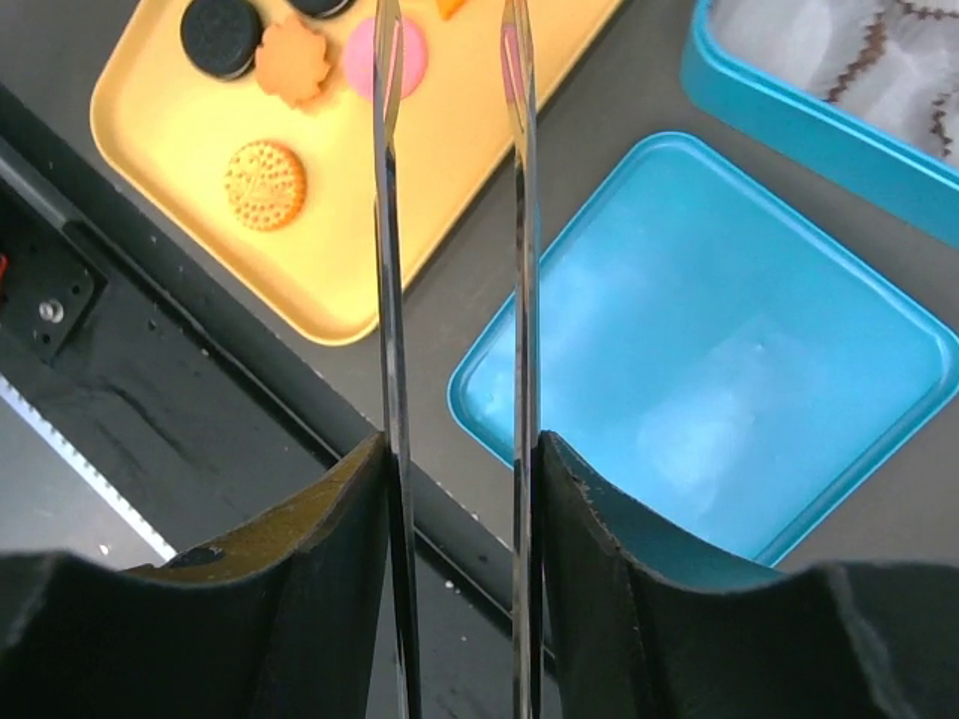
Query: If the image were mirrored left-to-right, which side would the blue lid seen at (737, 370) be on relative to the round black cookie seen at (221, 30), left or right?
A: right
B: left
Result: B
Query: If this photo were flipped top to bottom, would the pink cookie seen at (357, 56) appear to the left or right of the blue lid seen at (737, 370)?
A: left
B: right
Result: A
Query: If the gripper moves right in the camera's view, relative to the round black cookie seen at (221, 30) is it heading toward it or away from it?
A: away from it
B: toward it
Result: A
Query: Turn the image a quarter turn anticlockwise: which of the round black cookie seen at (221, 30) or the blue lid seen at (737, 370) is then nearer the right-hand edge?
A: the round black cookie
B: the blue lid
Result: B
